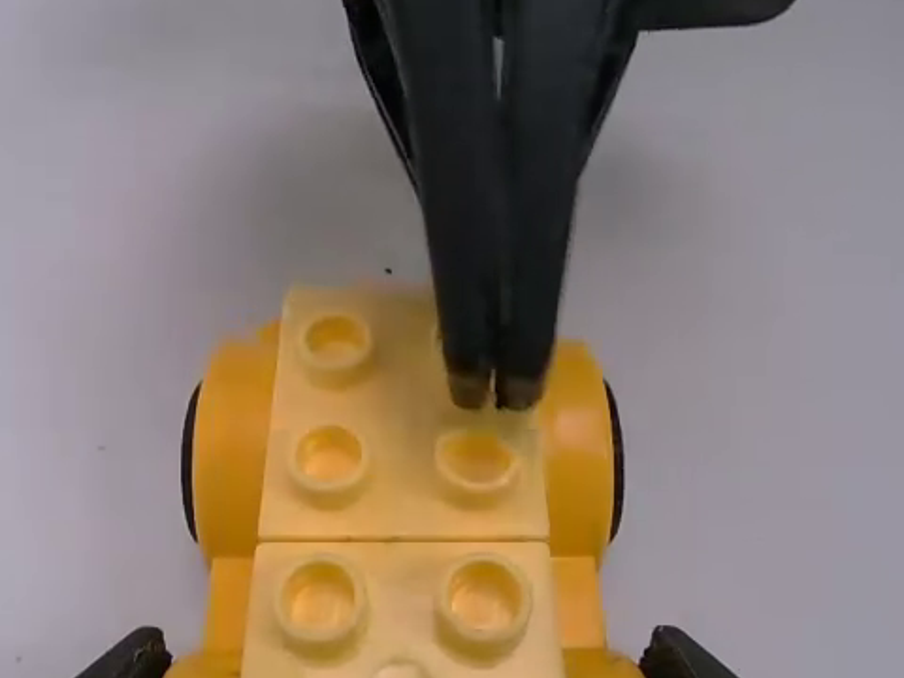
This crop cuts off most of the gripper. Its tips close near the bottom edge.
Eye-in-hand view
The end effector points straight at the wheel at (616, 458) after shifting 2.9 centimetres to the right and 2.3 centimetres up.
